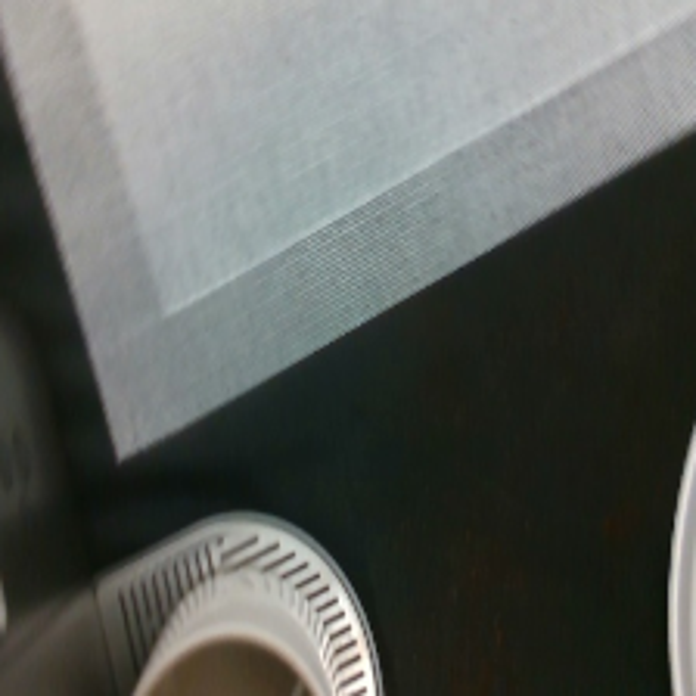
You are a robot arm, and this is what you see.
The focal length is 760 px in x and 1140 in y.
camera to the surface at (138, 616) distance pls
The depth is 0.393 m.
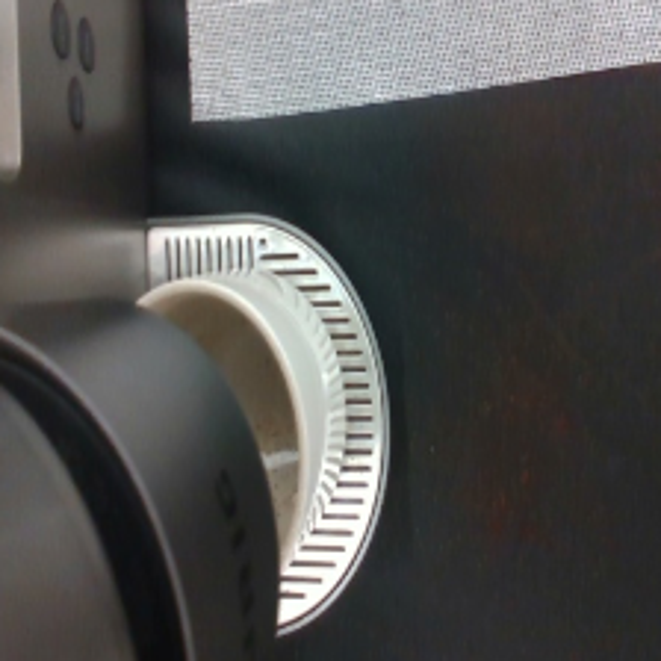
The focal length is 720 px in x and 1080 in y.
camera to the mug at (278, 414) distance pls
The depth is 0.371 m.
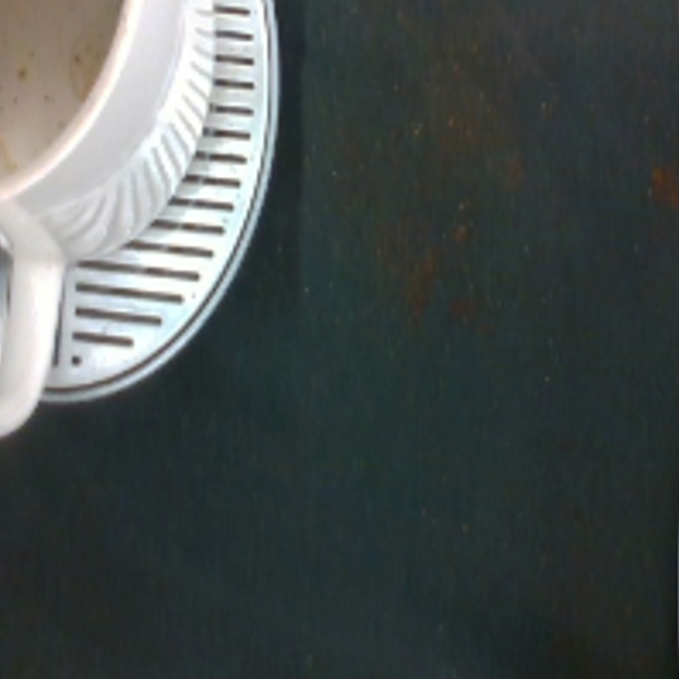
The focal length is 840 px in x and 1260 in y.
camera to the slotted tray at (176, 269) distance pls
The depth is 0.294 m.
